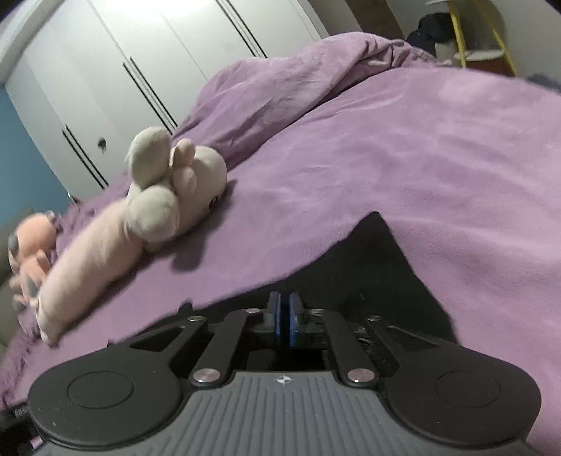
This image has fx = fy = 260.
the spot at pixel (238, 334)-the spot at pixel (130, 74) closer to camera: the spot at pixel (238, 334)
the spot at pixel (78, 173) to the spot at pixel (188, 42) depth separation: 35.1 cm
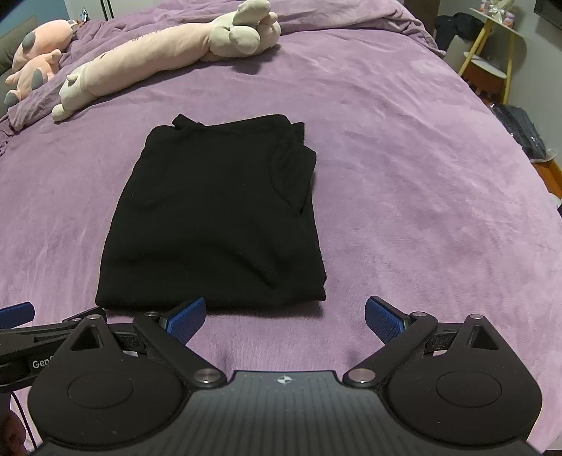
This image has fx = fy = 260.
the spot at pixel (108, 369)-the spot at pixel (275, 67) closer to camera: the spot at pixel (108, 369)
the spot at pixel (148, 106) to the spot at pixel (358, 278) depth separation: 21.4 cm
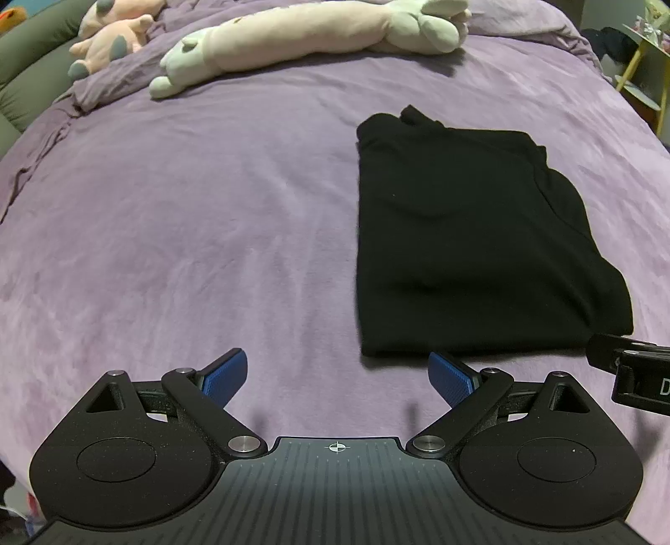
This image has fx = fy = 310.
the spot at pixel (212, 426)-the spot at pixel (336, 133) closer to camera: the spot at pixel (212, 426)
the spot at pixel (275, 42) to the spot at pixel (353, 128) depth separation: 9.1 cm
